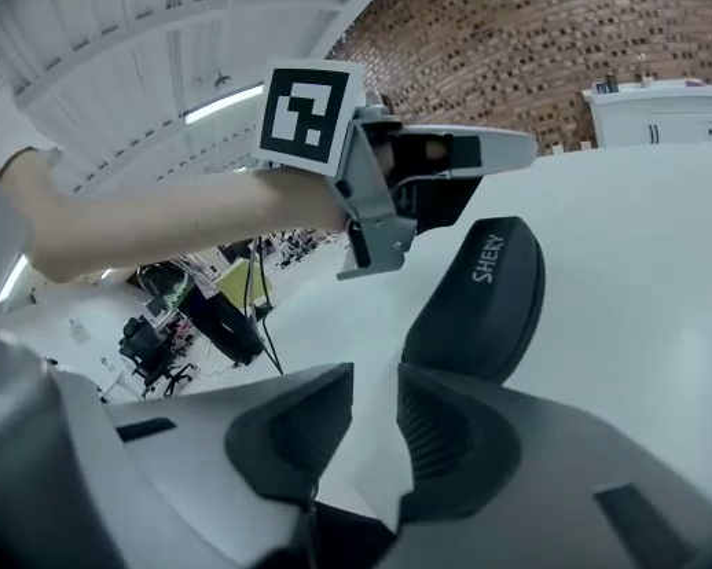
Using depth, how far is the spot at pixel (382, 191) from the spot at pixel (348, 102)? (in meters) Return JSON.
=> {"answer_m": 0.054}
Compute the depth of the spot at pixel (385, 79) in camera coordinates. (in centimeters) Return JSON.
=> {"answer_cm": 159.0}
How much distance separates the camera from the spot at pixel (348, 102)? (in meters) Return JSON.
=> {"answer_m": 0.087}
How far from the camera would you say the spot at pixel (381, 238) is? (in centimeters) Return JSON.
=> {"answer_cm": 13.8}
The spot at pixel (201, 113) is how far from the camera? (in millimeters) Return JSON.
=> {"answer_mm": 1627}
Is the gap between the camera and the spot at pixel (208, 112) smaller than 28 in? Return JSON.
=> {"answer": false}
